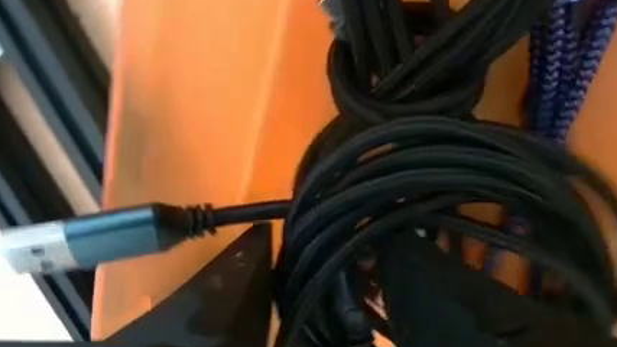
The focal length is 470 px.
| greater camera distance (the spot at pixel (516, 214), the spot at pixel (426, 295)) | The spot at pixel (516, 214) |
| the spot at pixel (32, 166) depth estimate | 19.0 centimeters |
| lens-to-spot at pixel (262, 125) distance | 15.5 centimeters |
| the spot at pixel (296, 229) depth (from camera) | 9.9 centimeters |
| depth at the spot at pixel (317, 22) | 14.0 centimeters |
